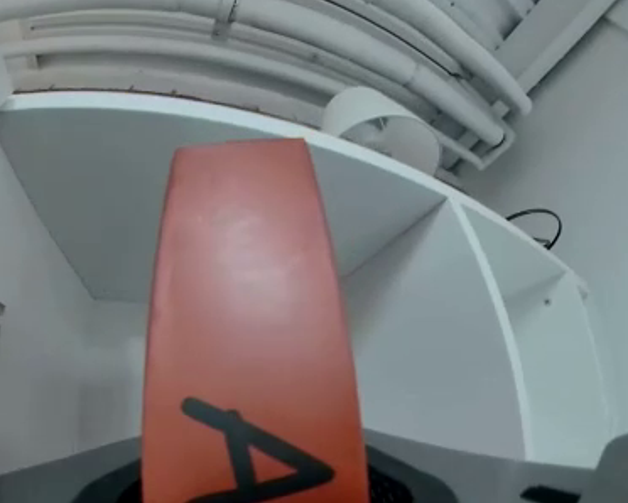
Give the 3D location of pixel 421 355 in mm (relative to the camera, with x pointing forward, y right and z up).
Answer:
(186, 86, -77)

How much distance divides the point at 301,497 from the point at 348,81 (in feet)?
2.913

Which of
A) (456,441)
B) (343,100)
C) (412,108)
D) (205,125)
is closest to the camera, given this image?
(205,125)

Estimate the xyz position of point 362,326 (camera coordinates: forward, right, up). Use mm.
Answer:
(249, 50, -74)

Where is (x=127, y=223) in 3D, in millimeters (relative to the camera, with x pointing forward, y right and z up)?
(148, -126, 25)

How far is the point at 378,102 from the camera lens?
40.3 cm

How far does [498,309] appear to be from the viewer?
0.143 m

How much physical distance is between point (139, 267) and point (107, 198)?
8.9 centimetres

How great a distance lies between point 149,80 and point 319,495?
95.4 centimetres

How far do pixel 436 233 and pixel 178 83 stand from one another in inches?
33.03

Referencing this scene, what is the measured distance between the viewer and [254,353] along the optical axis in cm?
6.4

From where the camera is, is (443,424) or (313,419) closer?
(313,419)

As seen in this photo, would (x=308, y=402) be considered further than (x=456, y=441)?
No

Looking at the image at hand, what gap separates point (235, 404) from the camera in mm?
57

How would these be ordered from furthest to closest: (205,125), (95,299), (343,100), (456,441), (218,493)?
1. (343,100)
2. (95,299)
3. (456,441)
4. (205,125)
5. (218,493)

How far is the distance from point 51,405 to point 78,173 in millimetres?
178

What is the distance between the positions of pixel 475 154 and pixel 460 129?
155 millimetres

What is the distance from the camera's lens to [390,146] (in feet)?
1.452

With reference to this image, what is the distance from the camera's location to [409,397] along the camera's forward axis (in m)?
0.184

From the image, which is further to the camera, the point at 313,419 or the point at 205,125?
the point at 205,125

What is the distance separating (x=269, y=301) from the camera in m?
0.073

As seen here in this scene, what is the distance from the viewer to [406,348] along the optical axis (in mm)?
200

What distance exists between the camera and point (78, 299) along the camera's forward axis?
0.600 feet
